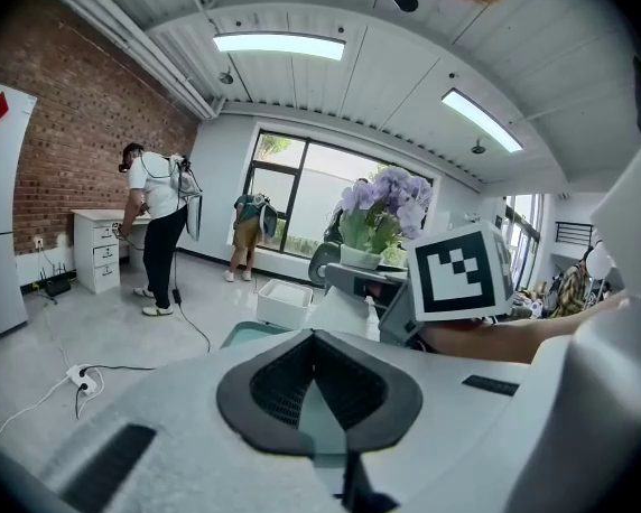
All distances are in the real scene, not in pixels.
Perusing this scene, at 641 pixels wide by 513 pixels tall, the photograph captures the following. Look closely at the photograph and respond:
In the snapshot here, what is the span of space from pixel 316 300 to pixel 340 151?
254.2 cm

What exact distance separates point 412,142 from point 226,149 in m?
3.11

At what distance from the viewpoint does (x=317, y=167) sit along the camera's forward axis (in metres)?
2.71

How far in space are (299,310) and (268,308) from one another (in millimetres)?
73

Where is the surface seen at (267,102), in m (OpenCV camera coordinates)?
(-0.822, -2.451, 2.017)

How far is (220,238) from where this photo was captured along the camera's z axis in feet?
8.36

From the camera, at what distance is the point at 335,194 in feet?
9.28

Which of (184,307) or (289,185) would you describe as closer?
(184,307)

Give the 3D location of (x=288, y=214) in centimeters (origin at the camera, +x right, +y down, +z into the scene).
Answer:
(-54.6, -72.2, 280.7)

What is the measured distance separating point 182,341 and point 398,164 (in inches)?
150.92

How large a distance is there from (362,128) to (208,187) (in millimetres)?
2697

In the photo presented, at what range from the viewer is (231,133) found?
2.20 metres

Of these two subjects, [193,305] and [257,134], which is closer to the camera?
[193,305]

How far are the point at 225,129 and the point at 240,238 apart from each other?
1.96m

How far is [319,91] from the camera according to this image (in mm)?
1660

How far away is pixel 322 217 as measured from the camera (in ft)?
9.48

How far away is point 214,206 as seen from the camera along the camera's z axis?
2.43 meters

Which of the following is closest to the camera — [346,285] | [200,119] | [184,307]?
[346,285]

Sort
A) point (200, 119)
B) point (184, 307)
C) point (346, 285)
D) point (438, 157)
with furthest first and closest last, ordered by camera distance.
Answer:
1. point (438, 157)
2. point (200, 119)
3. point (184, 307)
4. point (346, 285)

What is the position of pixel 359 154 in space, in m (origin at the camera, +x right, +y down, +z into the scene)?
(0.708, -1.824, 2.696)

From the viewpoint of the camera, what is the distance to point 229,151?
89.33 inches

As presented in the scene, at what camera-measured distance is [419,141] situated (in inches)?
87.20

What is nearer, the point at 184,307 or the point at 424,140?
the point at 184,307
